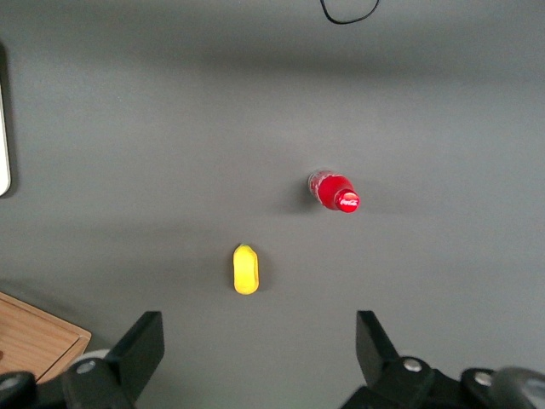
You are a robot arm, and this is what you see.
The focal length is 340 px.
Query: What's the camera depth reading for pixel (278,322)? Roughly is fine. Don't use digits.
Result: sixty-four centimetres
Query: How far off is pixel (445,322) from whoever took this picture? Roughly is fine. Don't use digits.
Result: sixty-seven centimetres
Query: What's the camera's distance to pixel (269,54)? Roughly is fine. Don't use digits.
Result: fifty-five centimetres
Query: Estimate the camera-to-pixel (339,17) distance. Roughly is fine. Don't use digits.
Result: fifty-five centimetres
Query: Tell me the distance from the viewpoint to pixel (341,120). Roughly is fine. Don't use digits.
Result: fifty-eight centimetres
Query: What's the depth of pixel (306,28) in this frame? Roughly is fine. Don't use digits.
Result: fifty-five centimetres
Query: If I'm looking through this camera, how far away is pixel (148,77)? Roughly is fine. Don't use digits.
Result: fifty-five centimetres
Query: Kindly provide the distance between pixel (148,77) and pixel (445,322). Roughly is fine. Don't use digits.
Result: seventy-one centimetres
